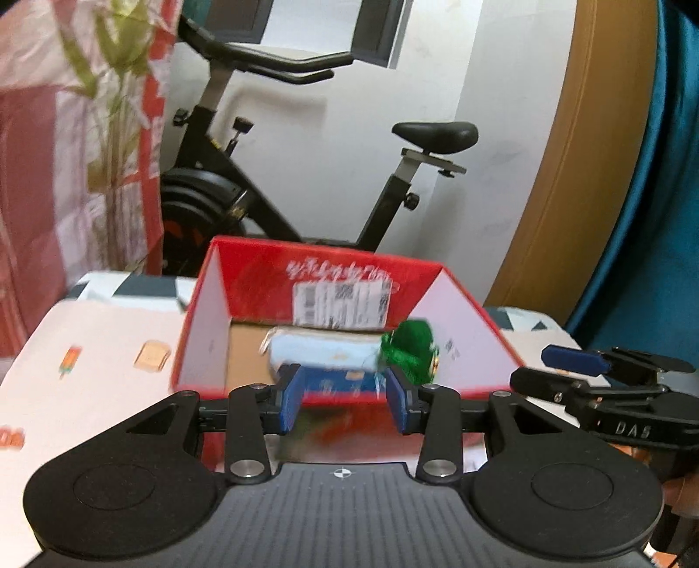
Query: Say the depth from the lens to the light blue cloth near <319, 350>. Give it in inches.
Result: 16.0 in.
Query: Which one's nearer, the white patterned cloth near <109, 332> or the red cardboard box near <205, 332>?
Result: The red cardboard box.
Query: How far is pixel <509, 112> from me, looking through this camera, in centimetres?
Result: 74.8 cm.
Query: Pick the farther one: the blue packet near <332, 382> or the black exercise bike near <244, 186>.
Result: The black exercise bike.
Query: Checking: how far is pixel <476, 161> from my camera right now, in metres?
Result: 0.930 m.
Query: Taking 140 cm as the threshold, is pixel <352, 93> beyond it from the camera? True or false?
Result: False.
